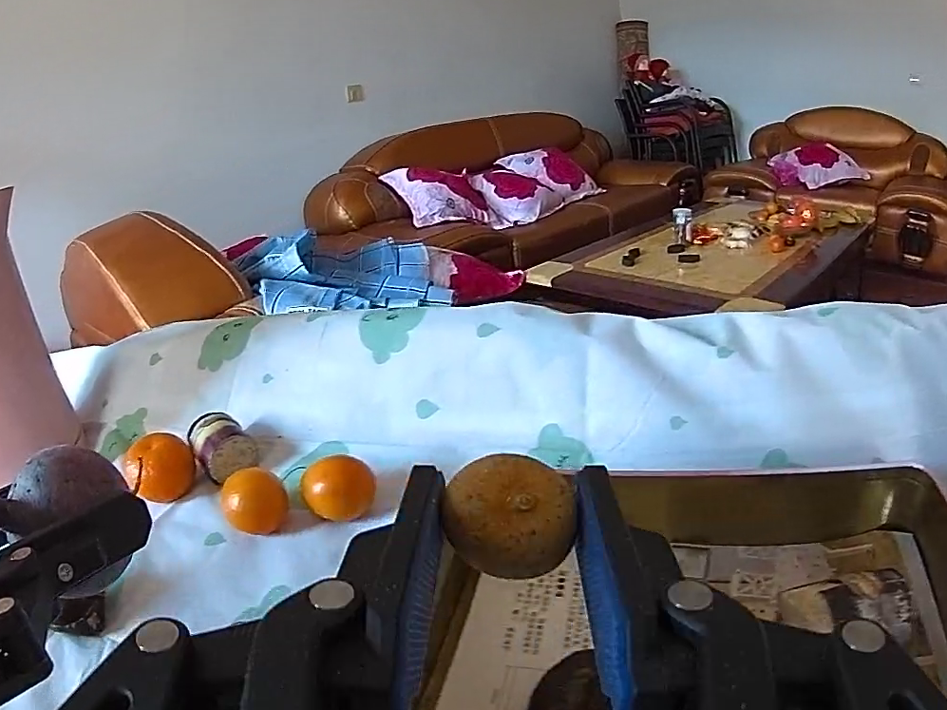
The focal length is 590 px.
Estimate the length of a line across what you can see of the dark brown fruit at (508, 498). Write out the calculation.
True size ≈ 2.5 cm
Edges: (508, 453), (508, 578)
Size in pixels = 578 − 453 = 125 px
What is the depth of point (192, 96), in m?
2.140
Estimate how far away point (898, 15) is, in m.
2.803
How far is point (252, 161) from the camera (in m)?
2.423
